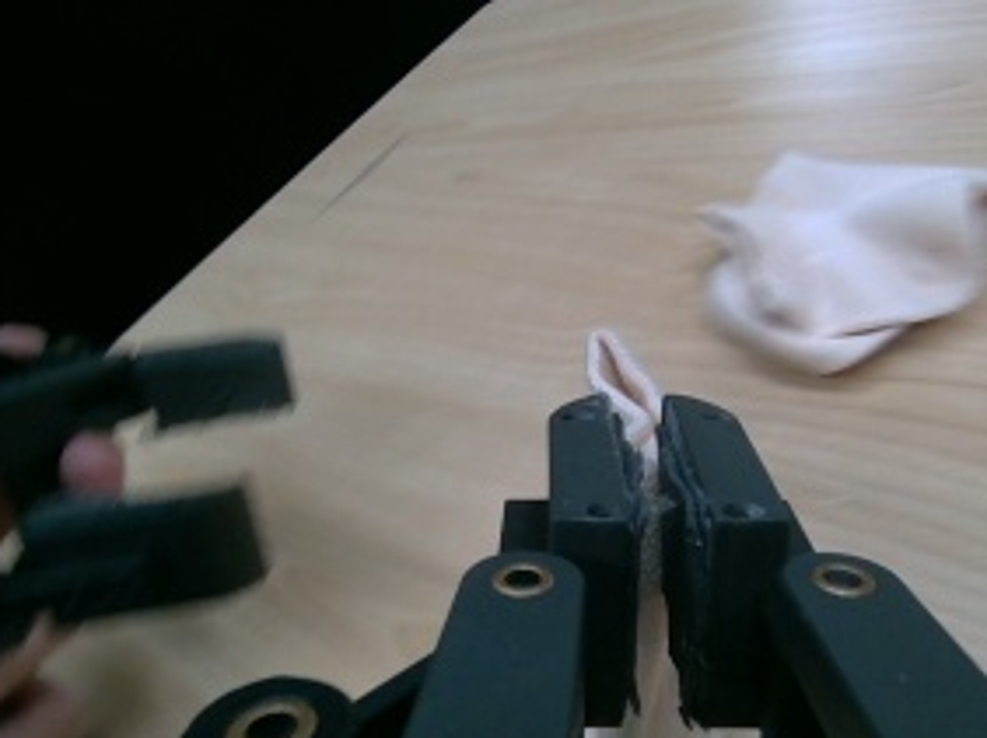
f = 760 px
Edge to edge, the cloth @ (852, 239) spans 7.8 cm.
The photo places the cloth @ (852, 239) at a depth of 24.0 cm.
